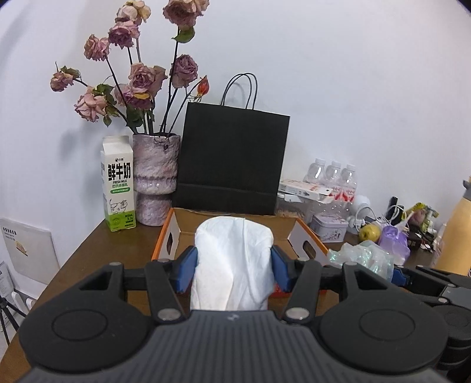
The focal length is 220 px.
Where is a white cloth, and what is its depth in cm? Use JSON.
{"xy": [232, 278], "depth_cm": 12.5}
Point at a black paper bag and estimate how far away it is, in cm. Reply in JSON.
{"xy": [232, 149], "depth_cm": 51.9}
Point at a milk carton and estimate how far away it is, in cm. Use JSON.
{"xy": [117, 153], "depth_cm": 44.9}
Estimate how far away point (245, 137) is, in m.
0.512
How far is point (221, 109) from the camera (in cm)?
49.3
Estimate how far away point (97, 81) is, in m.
0.514
